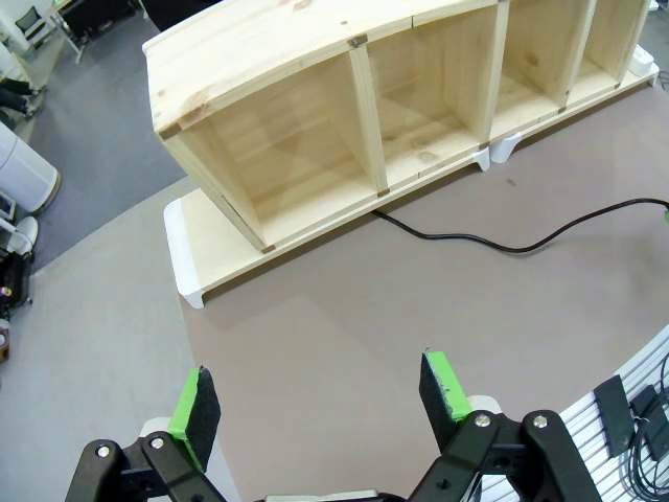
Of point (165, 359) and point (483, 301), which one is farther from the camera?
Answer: point (165, 359)
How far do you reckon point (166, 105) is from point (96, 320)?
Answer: roughly 110.1 cm
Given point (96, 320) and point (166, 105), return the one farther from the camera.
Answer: point (96, 320)
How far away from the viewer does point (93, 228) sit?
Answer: roughly 155.1 cm
